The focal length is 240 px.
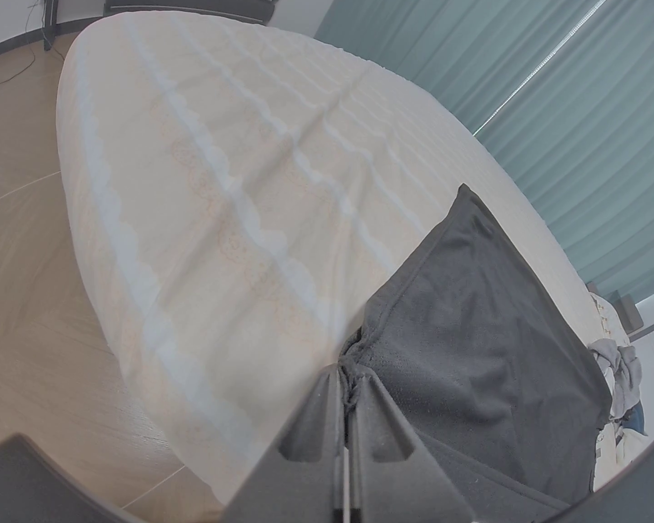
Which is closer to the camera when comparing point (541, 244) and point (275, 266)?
point (275, 266)

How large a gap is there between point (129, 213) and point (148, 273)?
0.040 metres

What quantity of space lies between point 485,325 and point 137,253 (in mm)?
280

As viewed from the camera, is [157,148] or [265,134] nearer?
[157,148]

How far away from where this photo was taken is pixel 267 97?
21.9cm

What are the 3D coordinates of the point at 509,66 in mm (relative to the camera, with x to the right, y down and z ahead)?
(1073, -1159, 883)

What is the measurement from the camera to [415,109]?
21.05 inches

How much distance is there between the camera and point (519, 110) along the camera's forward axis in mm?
974

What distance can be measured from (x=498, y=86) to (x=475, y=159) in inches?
39.55

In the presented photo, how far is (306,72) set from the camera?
1.031 ft

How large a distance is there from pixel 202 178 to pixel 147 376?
0.388ft

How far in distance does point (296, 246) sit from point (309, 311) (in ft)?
0.136

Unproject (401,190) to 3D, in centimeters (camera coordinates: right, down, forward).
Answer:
(8.4, -8.1, 25.2)

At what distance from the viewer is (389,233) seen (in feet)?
0.658

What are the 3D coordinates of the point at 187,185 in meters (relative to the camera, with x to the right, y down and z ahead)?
(-0.088, -0.046, 0.133)

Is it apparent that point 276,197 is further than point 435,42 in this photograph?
No

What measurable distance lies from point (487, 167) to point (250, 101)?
2.602 ft

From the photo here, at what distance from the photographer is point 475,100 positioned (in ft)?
3.692

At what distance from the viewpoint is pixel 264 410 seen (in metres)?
0.099

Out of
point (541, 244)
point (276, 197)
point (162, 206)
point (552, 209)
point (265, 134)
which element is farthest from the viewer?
point (552, 209)

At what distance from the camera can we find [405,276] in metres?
0.178

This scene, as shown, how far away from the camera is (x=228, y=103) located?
18.6cm

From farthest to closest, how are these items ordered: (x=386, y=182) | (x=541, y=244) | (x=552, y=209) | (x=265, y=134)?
(x=552, y=209) → (x=541, y=244) → (x=386, y=182) → (x=265, y=134)
